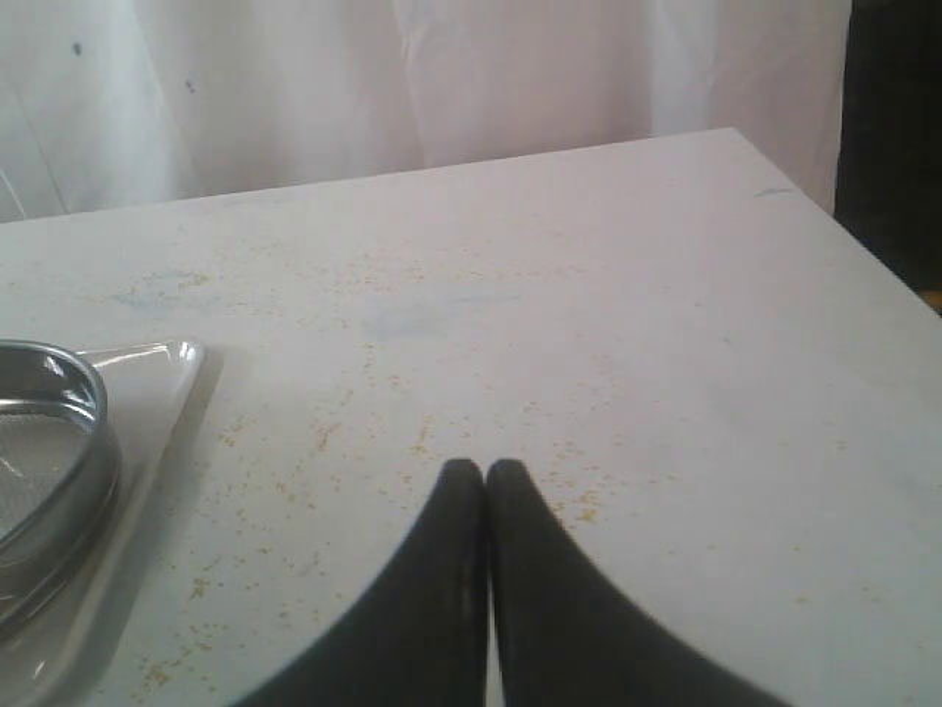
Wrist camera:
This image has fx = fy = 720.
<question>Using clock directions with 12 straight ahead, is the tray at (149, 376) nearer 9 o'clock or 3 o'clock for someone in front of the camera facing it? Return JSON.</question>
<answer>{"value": "3 o'clock"}</answer>
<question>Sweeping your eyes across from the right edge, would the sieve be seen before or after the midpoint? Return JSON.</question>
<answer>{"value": "after"}</answer>
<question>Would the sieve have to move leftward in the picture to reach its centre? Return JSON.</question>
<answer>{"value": "no"}</answer>
